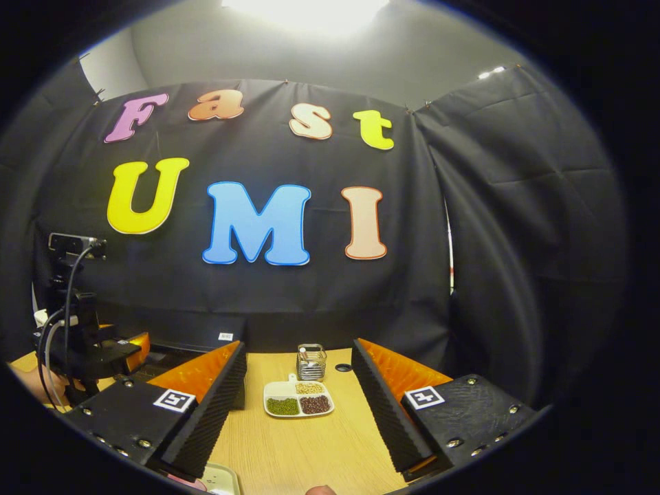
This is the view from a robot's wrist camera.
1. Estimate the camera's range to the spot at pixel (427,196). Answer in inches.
around 34.0 in
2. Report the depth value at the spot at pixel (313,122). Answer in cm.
around 79.0 cm
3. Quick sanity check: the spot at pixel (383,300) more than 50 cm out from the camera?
yes
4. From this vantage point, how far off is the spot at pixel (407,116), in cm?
around 99.0 cm
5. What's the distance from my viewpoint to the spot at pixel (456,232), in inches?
around 31.4 in
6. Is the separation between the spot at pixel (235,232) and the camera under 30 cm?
no
